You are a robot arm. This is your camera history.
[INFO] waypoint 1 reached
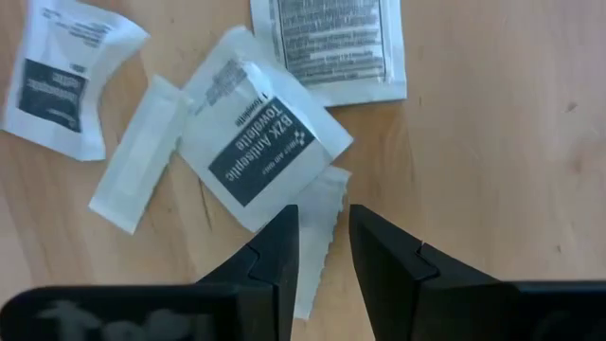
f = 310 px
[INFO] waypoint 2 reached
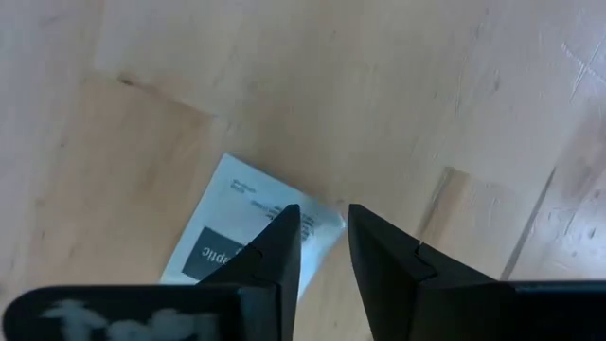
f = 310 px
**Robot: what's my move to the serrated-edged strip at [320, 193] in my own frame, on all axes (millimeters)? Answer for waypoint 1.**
left: 4 mm / up: 8 mm / forward: 5 mm

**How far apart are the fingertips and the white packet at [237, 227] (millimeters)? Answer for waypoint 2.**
around 35 mm

